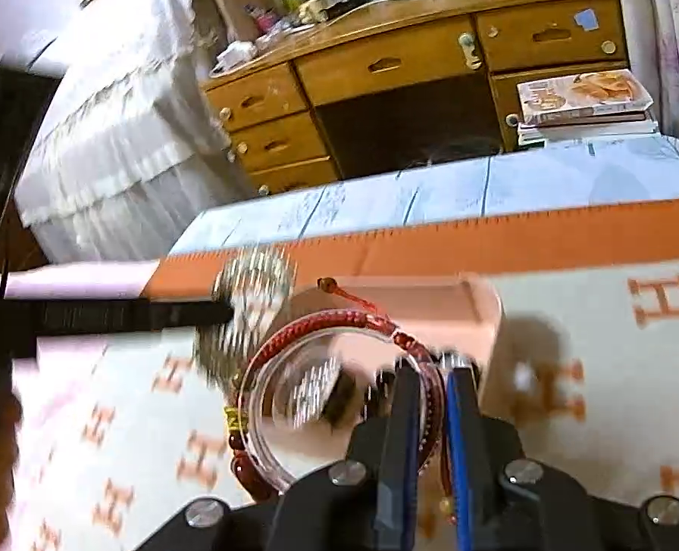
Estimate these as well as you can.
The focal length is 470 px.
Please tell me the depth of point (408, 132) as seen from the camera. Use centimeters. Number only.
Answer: 148.6
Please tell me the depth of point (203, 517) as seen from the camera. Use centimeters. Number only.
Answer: 7.1
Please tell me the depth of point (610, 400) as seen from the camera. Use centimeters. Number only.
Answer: 23.5
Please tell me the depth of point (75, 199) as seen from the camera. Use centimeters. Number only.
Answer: 176.2
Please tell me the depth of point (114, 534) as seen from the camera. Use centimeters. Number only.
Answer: 31.6
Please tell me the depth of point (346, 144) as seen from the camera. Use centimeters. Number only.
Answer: 137.1
